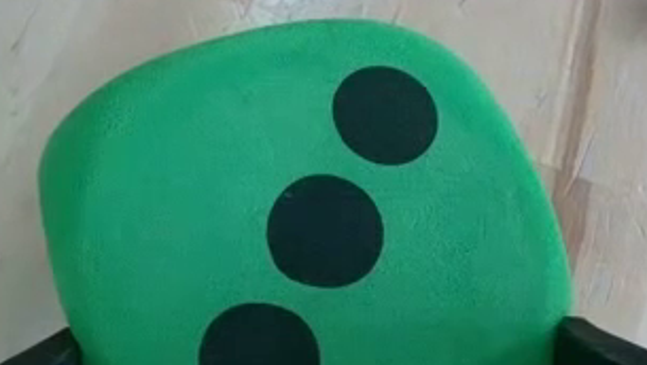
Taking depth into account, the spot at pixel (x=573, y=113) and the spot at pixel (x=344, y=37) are 12.1 centimetres apart.
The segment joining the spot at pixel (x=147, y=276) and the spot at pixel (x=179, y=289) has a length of 0.5 centimetres.
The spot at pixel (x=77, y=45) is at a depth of 19.2 centimetres.
